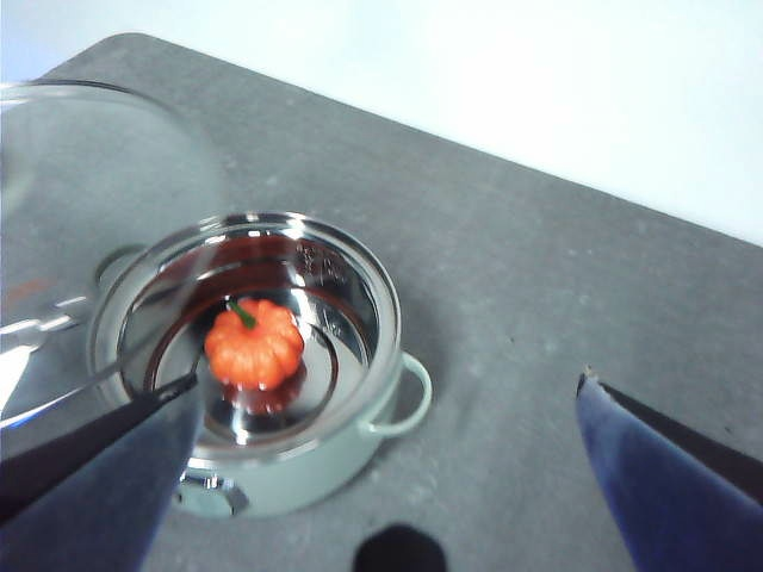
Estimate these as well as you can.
Operator: If the image gets a direction arrow showing which way the orange pumpkin @ (254,344) must move to reach the gripper, does it point left or right?
Robot: right
Operator: From the camera's view, does the orange pumpkin @ (254,344) add to the count of things on the gripper's right side?
Robot: no
